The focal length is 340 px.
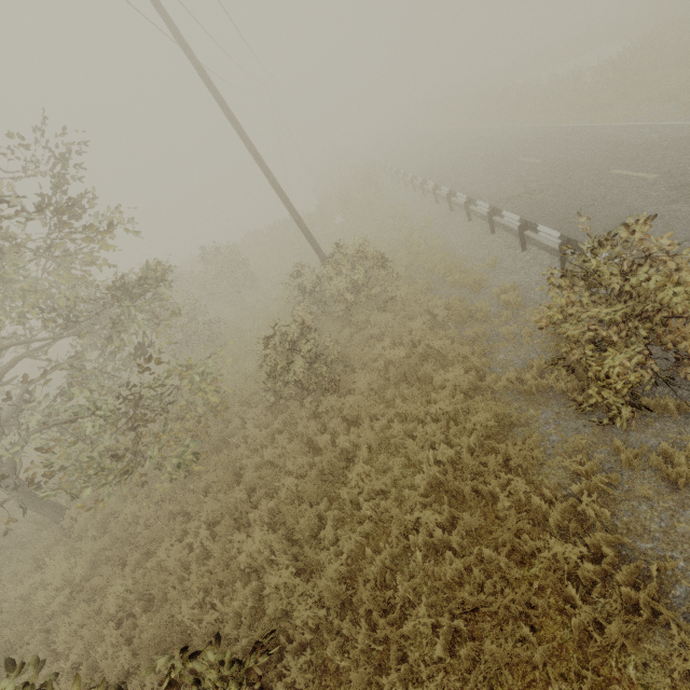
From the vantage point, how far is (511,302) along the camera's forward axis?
28.8 ft

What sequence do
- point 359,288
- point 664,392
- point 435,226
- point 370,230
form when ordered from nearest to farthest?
point 664,392 → point 359,288 → point 435,226 → point 370,230

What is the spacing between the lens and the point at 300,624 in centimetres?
503

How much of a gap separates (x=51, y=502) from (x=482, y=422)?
11387 mm

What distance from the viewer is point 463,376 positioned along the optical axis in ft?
24.7

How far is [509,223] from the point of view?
479 inches

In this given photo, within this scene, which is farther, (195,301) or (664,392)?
(195,301)

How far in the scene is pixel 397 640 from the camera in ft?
15.8

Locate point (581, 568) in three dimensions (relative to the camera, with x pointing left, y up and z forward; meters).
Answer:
(-3.12, -2.95, 4.54)

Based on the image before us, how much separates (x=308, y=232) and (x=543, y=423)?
9.61 meters

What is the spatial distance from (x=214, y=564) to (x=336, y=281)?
26.5 ft

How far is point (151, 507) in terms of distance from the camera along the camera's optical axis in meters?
8.23

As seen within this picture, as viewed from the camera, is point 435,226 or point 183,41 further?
point 435,226

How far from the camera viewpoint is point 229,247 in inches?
753

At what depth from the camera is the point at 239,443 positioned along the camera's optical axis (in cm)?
947

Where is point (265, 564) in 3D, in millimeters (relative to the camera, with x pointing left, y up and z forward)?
(1450, -4014, 6312)

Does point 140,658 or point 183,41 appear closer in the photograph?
point 140,658

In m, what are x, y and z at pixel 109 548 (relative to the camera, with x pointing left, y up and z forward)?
(5.66, -4.88, 8.29)

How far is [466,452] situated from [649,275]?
383 centimetres

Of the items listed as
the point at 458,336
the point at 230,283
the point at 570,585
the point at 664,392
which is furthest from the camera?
the point at 230,283

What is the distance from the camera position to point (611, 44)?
3219 centimetres

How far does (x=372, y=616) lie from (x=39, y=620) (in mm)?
8162
